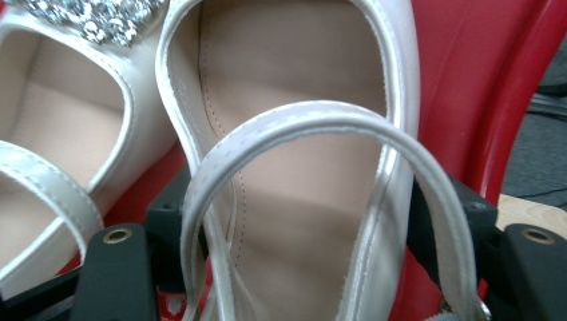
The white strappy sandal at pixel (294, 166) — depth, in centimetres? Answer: around 9.7 centimetres
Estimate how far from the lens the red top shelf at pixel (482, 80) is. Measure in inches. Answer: around 4.1 inches
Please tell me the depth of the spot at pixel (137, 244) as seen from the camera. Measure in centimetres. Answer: around 6.1 centimetres
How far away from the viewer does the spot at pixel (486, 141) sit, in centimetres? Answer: around 10.5 centimetres
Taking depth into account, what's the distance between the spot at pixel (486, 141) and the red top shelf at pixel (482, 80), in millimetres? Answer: around 22 millimetres
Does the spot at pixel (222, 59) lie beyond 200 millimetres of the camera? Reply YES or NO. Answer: NO
